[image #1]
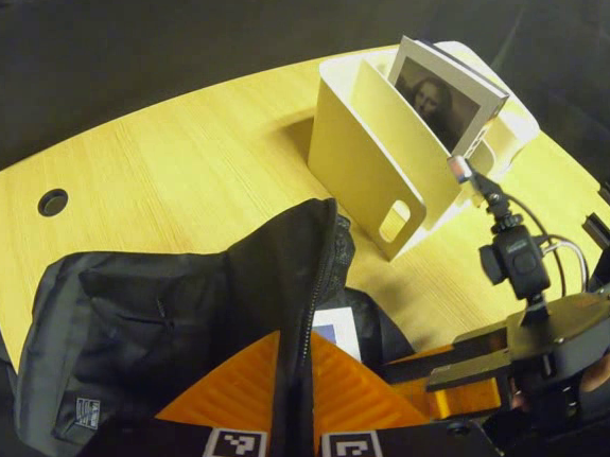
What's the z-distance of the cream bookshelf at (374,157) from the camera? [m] 0.392
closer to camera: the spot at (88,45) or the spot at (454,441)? spot at (454,441)
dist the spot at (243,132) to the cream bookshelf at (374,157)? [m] 0.284
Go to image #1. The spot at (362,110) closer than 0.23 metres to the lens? no
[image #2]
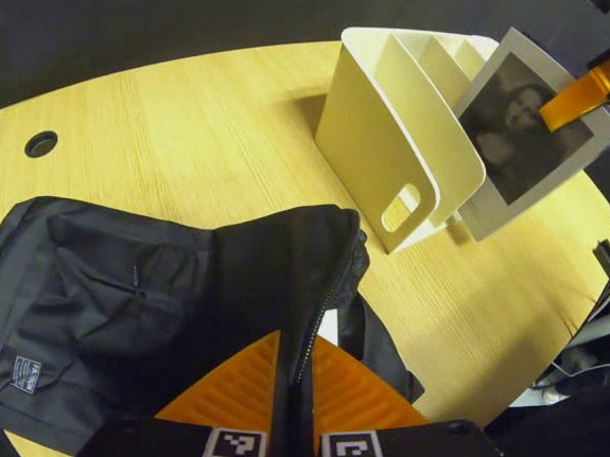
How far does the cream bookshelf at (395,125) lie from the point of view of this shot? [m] 0.328
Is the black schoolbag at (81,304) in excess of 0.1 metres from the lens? yes
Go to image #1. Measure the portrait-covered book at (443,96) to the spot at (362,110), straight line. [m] 0.135
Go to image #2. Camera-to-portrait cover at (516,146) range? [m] 0.324
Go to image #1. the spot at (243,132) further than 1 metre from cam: no
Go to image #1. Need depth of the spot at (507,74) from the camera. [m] 1.044
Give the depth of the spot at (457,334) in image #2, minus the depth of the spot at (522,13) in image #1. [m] -0.394
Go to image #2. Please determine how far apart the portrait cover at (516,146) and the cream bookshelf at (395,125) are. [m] 0.151
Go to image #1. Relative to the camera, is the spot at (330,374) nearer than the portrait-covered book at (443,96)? yes
